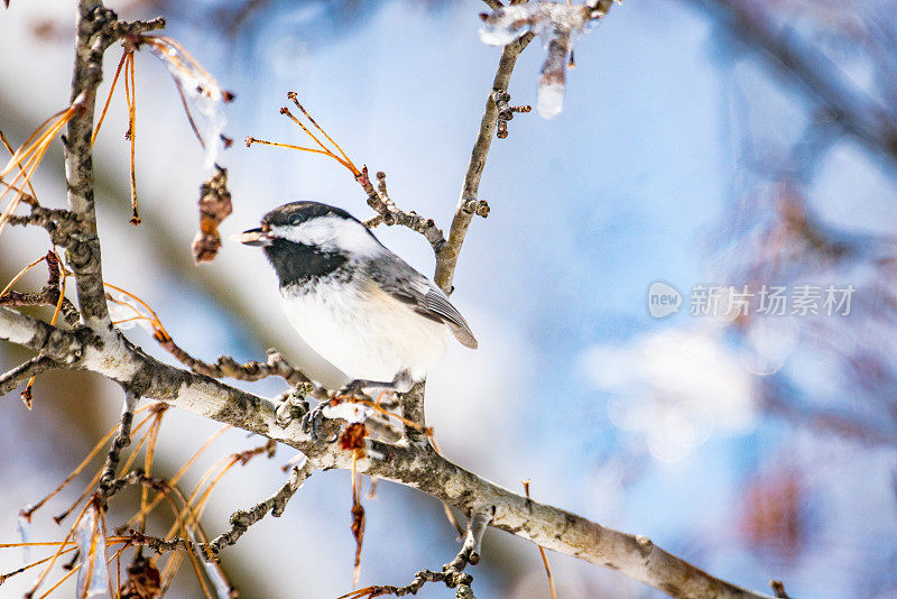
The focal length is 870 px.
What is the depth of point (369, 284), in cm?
33.9
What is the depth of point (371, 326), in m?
0.333
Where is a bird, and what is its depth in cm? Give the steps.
Pixel: (357, 297)
Edge pixels: (265, 214), (433, 365)
Size in pixels = √((433 - 265)² + (365 - 214)²) = 226 px
Actual size ≈ 8.7 cm
Distance = focal length × actual size / size in pixels = 870 × 8.7 / 226 = 33.5 cm
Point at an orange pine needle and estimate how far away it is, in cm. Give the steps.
Pixel: (133, 138)
Edge pixels: (131, 53), (133, 223)
Size in pixels = √((133 - 131)² + (223 - 53)²) = 170 px
Actual size ≈ 5.3 cm
Distance = focal length × actual size / size in pixels = 870 × 5.3 / 170 = 27.1 cm
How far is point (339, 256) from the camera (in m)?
0.336
